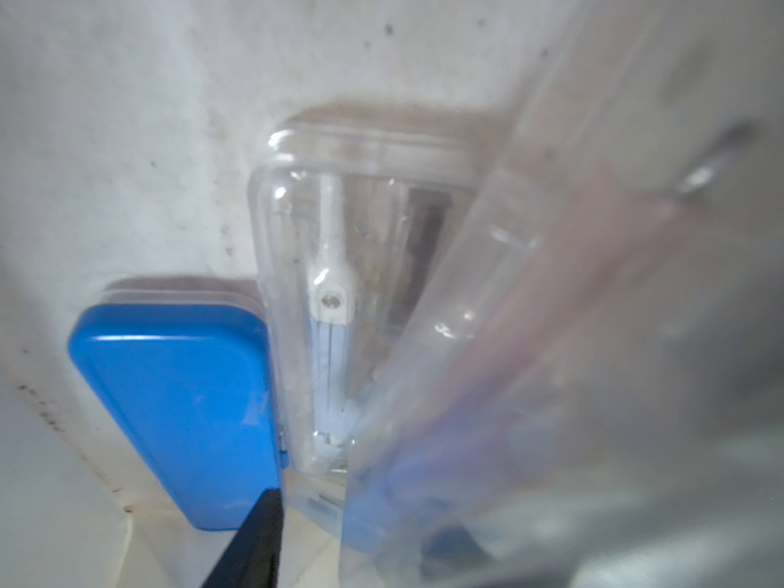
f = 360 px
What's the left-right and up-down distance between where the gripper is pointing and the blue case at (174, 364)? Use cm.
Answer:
Left: 4.9 centimeters, up: 2.9 centimeters
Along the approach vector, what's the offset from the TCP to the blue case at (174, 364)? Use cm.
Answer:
About 2.3 centimeters
